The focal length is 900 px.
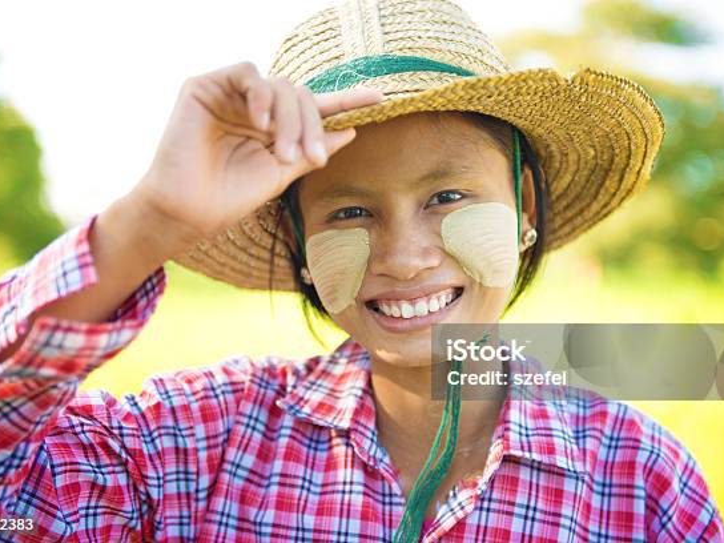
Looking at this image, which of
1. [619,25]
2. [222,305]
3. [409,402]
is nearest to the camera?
[409,402]

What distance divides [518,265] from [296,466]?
605 millimetres

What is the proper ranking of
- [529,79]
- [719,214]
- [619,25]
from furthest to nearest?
[619,25] → [719,214] → [529,79]

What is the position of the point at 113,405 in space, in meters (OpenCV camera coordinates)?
(-0.46, 0.25, 1.66)

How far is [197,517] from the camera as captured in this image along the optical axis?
1723 mm

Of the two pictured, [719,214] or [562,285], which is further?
[719,214]

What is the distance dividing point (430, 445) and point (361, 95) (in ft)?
2.44

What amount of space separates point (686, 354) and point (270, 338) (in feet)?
7.82

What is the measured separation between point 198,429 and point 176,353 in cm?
286

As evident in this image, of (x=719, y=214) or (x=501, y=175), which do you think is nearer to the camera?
(x=501, y=175)

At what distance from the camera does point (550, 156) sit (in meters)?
1.89

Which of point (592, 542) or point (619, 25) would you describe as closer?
point (592, 542)

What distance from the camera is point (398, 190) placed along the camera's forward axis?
1559 mm

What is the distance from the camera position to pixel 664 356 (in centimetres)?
323

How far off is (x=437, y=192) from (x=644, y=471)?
2.17ft

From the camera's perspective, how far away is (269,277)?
217 cm

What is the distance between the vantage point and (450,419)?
5.61 feet

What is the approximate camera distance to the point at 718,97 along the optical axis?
8.47 meters

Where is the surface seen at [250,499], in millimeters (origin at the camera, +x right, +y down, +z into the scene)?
(-214, 440, 1726)

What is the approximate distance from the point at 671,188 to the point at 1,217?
570cm

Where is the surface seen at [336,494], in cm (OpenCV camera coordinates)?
(-5, 43, 171)

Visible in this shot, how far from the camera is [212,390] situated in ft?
5.87

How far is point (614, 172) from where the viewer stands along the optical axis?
1938 millimetres
